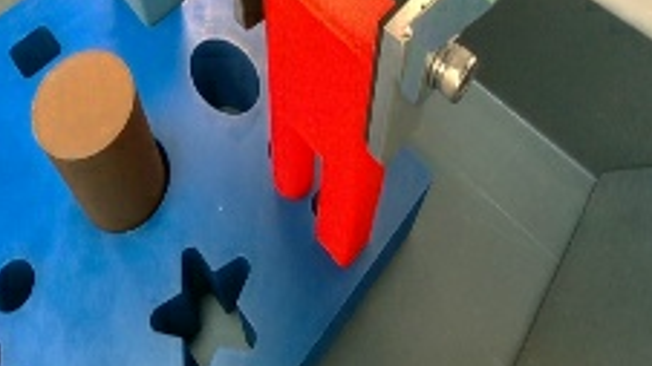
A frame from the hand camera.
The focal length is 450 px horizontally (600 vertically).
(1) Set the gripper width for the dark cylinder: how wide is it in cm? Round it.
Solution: Somewhere near 4cm.
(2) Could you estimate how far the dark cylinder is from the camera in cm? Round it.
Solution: 18cm.
